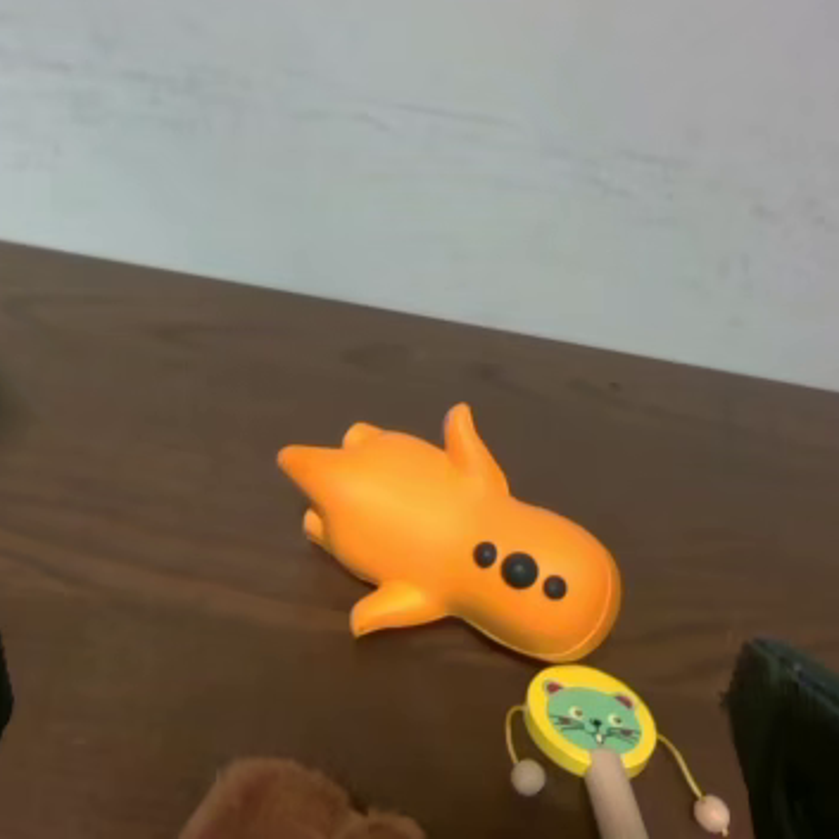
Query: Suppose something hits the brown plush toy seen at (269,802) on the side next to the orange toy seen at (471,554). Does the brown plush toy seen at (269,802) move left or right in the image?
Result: left
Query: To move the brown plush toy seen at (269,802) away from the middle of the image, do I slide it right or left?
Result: left
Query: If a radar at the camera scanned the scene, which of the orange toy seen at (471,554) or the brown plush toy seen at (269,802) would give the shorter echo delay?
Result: the brown plush toy
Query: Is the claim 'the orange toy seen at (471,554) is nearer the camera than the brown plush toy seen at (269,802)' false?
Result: yes
